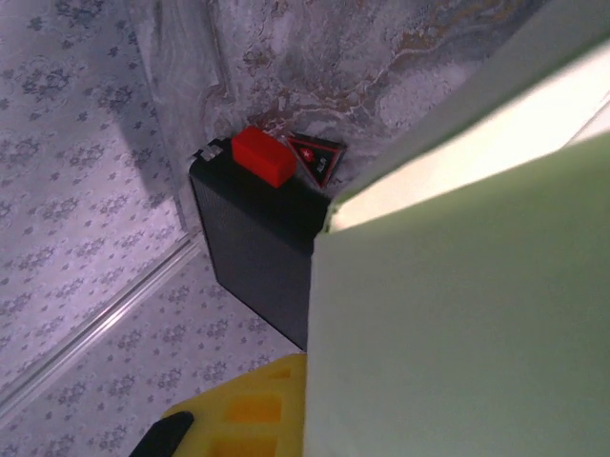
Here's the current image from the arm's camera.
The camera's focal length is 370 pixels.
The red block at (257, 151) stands 3 cm high.
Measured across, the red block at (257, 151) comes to 4 cm.
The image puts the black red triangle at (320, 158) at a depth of 33 cm.
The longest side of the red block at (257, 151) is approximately 7 cm.
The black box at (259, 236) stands 7 cm high.
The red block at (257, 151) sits 36 cm from the camera.
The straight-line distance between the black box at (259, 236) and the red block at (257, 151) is 9 cm.
